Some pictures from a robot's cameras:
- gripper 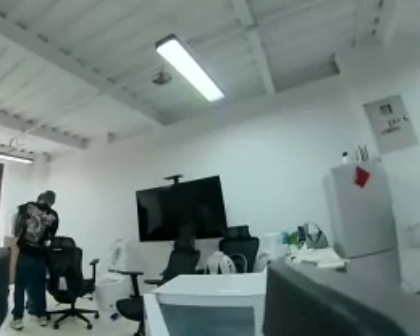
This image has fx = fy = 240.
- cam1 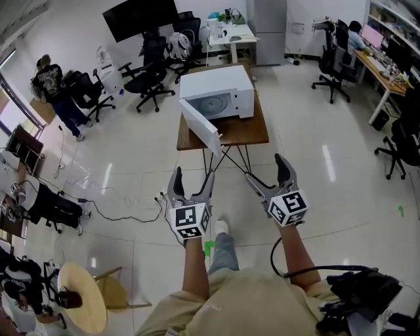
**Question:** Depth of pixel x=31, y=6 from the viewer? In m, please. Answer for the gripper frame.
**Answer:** roughly 1.36 m

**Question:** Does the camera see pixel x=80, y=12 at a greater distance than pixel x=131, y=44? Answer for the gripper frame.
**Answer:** no

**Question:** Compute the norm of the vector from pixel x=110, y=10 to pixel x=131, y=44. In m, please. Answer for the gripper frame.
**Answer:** roughly 0.46 m

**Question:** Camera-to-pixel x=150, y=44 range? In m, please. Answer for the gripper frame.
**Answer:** roughly 2.19 m

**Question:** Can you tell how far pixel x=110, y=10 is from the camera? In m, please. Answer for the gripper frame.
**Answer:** roughly 1.68 m

